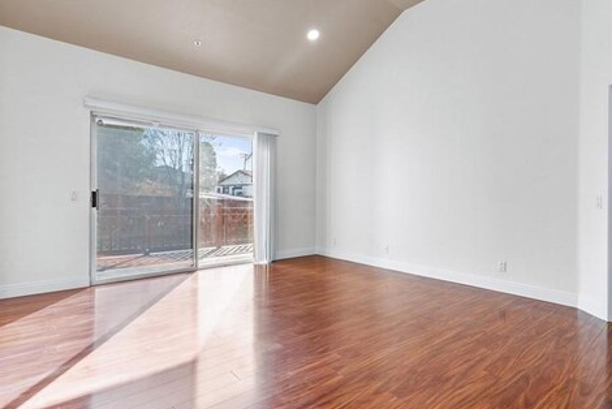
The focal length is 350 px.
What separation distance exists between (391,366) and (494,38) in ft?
12.6

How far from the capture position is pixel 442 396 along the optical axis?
6.43 ft

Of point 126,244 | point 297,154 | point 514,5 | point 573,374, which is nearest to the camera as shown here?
point 573,374

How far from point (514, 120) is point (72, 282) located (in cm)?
550

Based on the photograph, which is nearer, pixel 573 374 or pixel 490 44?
pixel 573 374

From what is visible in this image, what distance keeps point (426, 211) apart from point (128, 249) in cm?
406

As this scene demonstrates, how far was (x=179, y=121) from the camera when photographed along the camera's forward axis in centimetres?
519

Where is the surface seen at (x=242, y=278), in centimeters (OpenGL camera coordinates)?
(-84, -101, -503)

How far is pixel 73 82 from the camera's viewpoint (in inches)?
176

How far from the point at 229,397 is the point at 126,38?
167 inches

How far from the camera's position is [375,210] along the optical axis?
222 inches

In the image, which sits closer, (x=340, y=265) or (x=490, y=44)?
(x=490, y=44)

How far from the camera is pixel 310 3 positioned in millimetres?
4536

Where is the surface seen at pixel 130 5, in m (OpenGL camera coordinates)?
(-1.90, 2.19, -4.08)

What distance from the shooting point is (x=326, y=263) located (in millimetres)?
5923

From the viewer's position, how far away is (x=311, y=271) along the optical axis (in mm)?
5356

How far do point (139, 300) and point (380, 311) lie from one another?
8.49 feet

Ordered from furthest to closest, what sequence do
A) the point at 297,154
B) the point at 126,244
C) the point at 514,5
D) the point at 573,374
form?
the point at 297,154, the point at 126,244, the point at 514,5, the point at 573,374

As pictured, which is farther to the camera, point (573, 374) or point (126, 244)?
point (126, 244)

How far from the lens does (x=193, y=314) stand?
357 centimetres

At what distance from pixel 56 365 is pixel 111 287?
213 cm

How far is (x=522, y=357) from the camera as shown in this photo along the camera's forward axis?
2.36 m

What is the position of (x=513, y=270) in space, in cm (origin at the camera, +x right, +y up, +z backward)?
(240, -76, -384)
